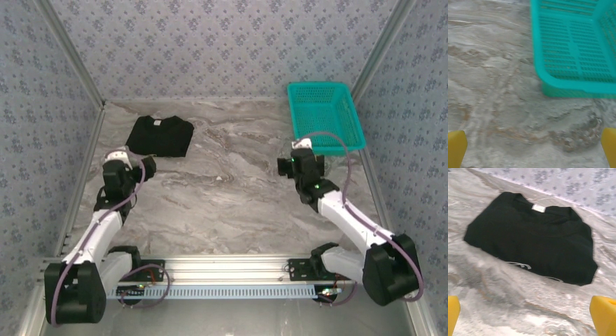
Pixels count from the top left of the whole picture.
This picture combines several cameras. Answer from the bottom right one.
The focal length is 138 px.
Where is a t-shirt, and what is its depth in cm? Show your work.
Position in the image: (531, 241)
Edges: (477, 217), (592, 252)
Size in pixels = √((592 - 477)² + (252 - 217)²) = 120 px
True size ≈ 23.2 cm
Distance from the camera = focal length · true size / size in pixels = 138 · 23.2 / 120 = 26.7 cm
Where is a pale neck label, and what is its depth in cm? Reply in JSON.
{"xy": [538, 208], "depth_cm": 31.2}
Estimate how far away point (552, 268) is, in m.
0.24
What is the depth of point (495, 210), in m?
0.28
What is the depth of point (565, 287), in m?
0.27
